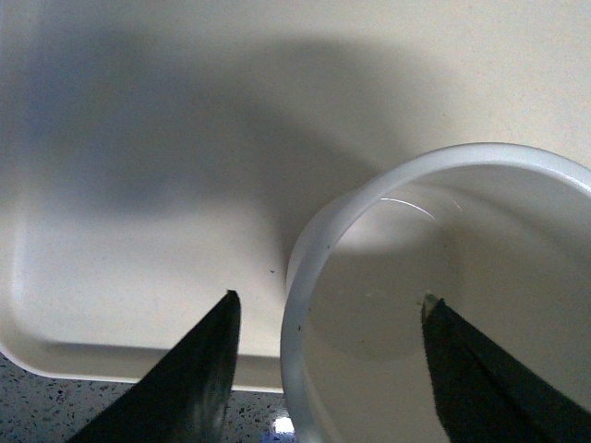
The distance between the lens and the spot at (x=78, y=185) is 5.9 inches.
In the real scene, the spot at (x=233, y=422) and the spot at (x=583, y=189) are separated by 5.8 inches, point to point.
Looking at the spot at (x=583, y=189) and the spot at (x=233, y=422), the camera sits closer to the spot at (x=583, y=189).
